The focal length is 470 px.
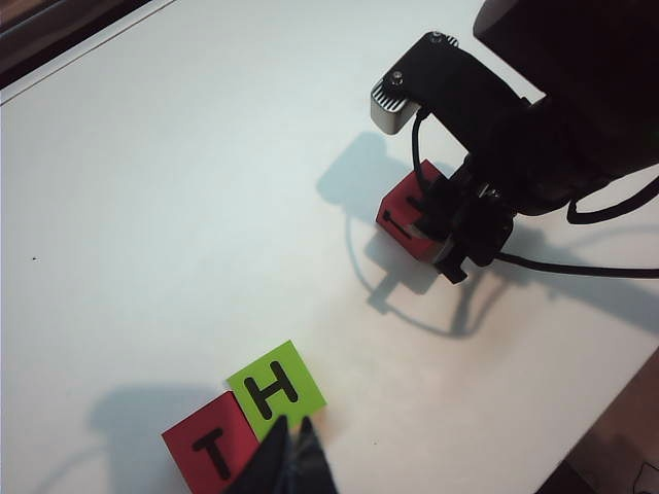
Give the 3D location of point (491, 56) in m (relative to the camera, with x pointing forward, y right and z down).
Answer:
(0.479, 0.156, -0.196)

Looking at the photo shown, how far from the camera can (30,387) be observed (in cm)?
36.0

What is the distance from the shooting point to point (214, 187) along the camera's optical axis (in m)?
0.420

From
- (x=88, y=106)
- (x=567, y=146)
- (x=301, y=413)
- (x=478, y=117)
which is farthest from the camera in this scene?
(x=88, y=106)

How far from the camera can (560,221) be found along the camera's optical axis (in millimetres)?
423

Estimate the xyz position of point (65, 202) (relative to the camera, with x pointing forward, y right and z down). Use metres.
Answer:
(0.410, -0.238, -0.040)

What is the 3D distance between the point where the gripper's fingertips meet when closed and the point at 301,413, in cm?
23.3

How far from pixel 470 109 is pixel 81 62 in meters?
0.387

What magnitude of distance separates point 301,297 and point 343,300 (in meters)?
0.036

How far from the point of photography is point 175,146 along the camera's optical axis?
432mm

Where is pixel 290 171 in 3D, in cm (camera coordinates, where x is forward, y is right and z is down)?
(42.9, -4.4, -7.1)

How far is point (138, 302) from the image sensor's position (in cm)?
38.5

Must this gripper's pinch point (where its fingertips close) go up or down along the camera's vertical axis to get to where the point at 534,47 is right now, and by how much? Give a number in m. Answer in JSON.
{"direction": "up", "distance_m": 0.119}

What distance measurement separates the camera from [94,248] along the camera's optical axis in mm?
397

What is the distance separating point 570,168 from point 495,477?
24.2cm

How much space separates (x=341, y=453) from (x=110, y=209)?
0.922ft

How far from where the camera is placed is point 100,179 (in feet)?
1.370

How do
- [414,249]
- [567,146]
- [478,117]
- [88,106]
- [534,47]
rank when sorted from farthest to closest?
1. [88,106]
2. [414,249]
3. [478,117]
4. [567,146]
5. [534,47]

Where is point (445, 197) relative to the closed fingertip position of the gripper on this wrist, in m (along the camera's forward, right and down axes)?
(0.194, 0.076, -0.070)

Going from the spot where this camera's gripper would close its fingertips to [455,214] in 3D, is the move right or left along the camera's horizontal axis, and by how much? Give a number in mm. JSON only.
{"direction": "right", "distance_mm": 80}

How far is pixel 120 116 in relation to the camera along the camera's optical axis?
439 mm

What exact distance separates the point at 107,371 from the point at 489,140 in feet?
1.065

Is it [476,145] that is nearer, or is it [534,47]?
[534,47]

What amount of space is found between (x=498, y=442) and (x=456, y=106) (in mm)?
254

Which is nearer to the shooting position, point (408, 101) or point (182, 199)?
point (408, 101)

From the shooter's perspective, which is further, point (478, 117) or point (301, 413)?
point (301, 413)

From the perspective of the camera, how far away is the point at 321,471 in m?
0.080
